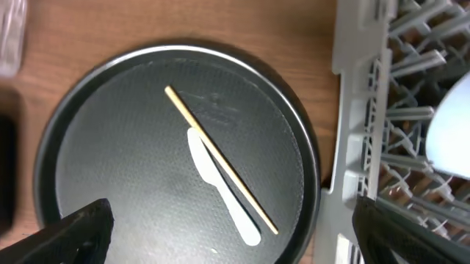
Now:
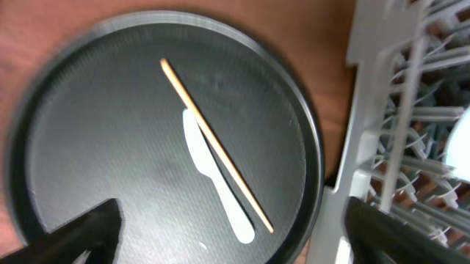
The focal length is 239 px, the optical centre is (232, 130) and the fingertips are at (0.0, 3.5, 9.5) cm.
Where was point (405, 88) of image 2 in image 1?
[378, 94]
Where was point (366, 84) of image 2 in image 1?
[348, 91]
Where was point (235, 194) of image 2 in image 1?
[239, 201]
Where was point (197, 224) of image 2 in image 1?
[207, 231]
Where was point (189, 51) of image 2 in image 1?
[189, 76]
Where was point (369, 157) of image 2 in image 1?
[356, 158]
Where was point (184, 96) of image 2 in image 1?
[187, 115]
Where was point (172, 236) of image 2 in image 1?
[184, 243]
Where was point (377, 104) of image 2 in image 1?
[359, 108]
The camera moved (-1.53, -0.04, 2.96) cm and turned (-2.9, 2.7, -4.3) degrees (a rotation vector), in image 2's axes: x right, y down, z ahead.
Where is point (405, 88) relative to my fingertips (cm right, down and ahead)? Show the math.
Same point in image 1: (378, 94)
Lens distortion: small
With the camera's turn undone = (378, 94) rotated by (2.9, -2.7, 4.3) degrees = (367, 93)
Shift in x = 367 - 405 = -38 px
Pixels from centre = 367 - 232 = 135 px
Depth = (focal length * move right - pixels from centre * move ahead) / shift = (239 * (-1.53) - 135 * 2.96) / (-38) = (-365.67 - 399.6) / (-38) = -765.27 / (-38) = 20.1 cm
Right of the camera ~ 14.7 cm
Down from the camera ~ -3.6 cm
From the fingertips = (right, down, depth) - fingertips = (14.7, -3.6, 20.1) - (0.0, 3.5, 9.5) = (14.7, -7.1, 10.6) cm
Would the fingertips close on that exact spot? no
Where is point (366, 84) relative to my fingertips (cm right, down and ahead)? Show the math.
Same point in image 1: (348, 91)
Lens distortion: small
With the camera's turn undone = (348, 91) rotated by (2.9, -2.7, 4.3) degrees = (338, 88)
Shift in x = 338 - 366 = -28 px
Pixels from centre = 338 - 232 = 106 px
Depth = (focal length * move right - pixels from centre * move ahead) / shift = (239 * (-1.53) - 106 * 2.96) / (-28) = (-365.67 - 313.76) / (-28) = -679.43 / (-28) = 24.3 cm
Right of the camera = (x - centre x) * depth / focal length = (366 - 232) * 24.3 / 239 = 13.6 cm
Down from the camera = (y - centre y) * depth / focal length = (84 - 130) * 24.3 / 239 = -4.7 cm
From the fingertips = (right, down, depth) - fingertips = (13.6, -4.7, 24.3) - (0.0, 3.5, 9.5) = (13.6, -8.2, 14.8) cm
Would the fingertips close on that exact spot? no
